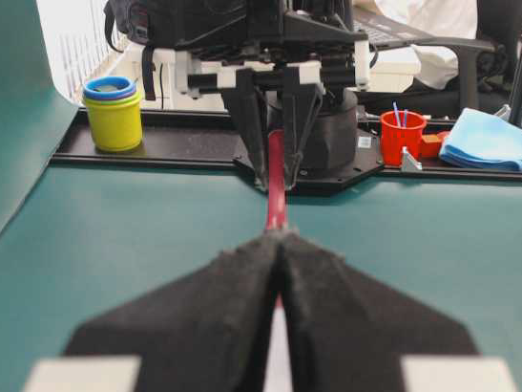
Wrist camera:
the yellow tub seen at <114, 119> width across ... 7 centimetres.
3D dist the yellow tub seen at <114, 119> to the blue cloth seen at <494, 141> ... 52 centimetres.
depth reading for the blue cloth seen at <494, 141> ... 86 centimetres.
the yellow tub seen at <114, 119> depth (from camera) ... 79 centimetres.
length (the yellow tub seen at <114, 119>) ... 11 centimetres.
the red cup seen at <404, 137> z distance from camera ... 81 centimetres.
